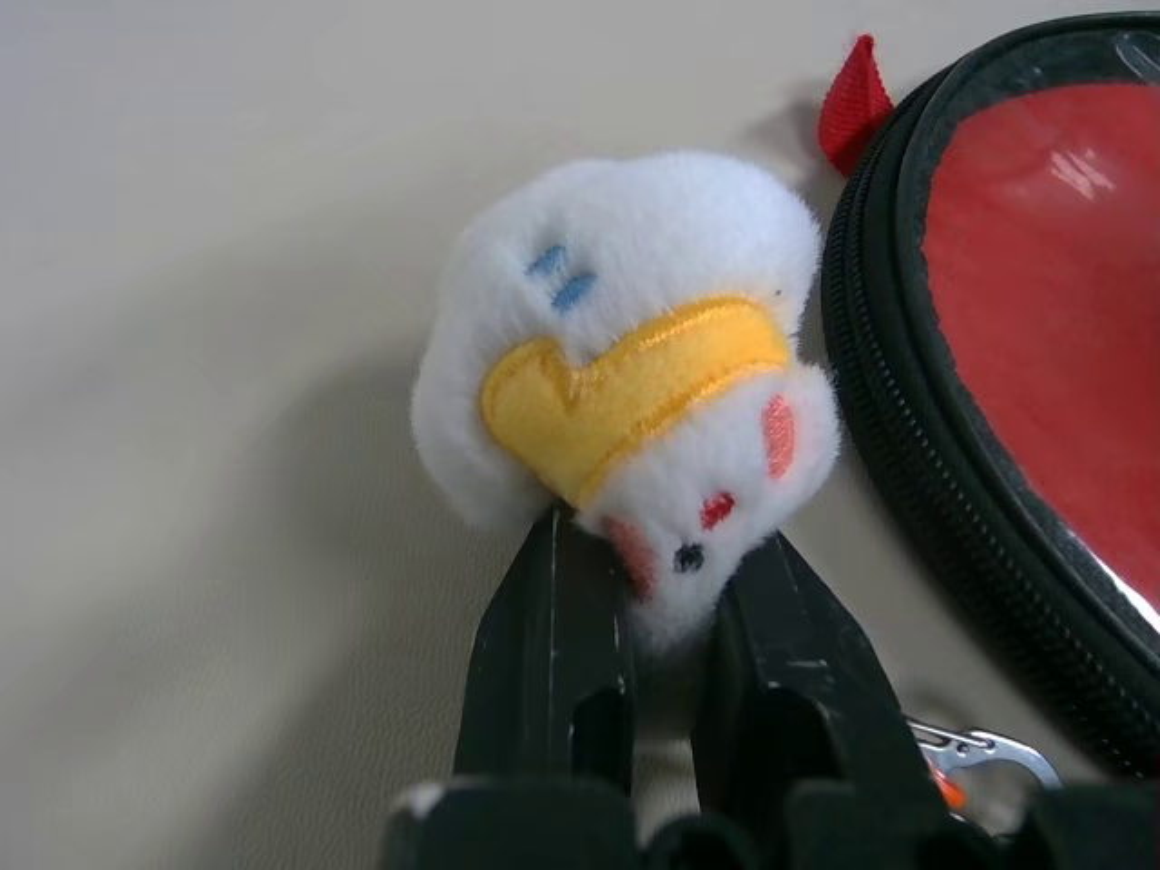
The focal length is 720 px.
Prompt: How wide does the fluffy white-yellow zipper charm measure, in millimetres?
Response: 45 millimetres

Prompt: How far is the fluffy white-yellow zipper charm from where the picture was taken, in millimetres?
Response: 67 millimetres

